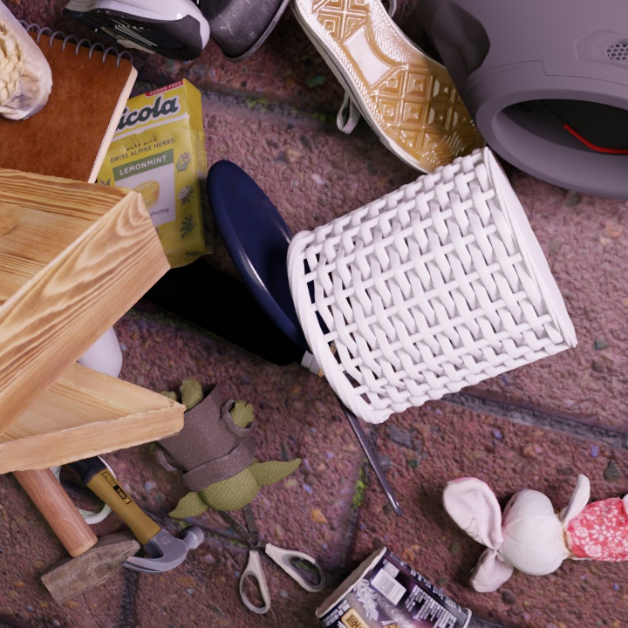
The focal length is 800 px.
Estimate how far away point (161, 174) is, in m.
0.791
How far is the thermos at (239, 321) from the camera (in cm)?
83.9
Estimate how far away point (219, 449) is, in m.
0.845
